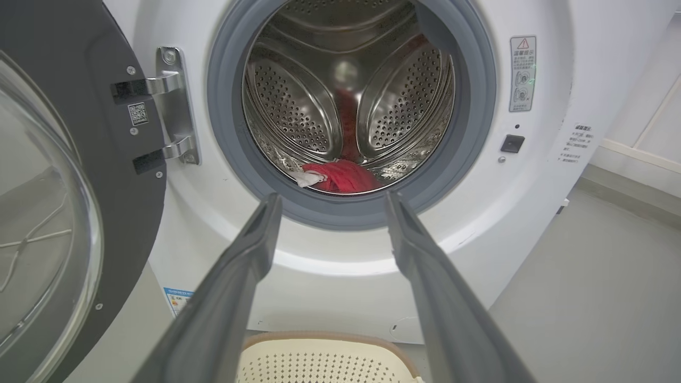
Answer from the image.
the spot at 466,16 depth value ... 252 mm
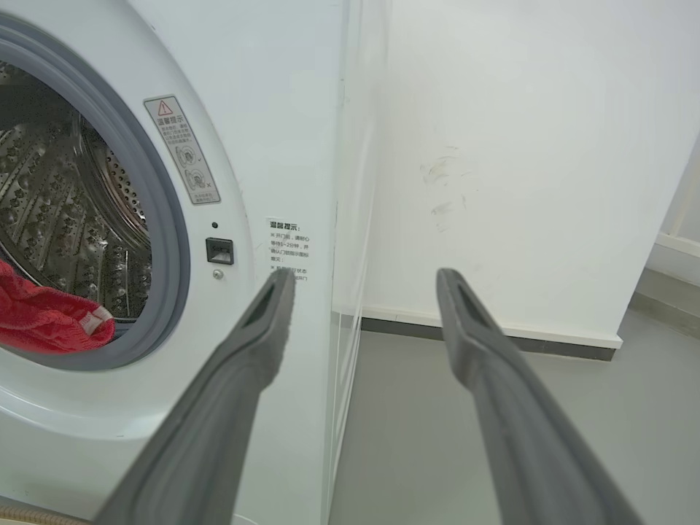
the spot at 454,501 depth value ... 596 mm
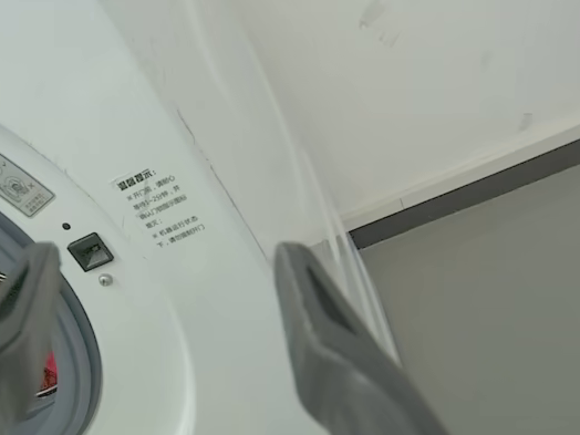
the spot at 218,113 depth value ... 350 mm
